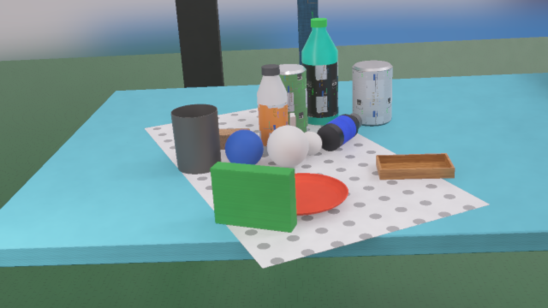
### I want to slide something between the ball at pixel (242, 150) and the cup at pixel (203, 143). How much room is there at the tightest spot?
0.4 in

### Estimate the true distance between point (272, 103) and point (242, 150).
4.0 in

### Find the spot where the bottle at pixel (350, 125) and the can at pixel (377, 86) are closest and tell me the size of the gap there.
1.6 in

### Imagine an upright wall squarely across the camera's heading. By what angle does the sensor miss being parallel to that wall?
21 deg

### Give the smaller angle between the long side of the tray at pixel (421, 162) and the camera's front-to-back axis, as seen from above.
86 deg

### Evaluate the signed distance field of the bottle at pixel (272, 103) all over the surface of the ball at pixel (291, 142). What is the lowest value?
0.8 in

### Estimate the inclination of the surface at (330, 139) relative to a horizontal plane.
90 deg

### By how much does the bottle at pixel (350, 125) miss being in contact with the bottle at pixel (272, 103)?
1.8 in

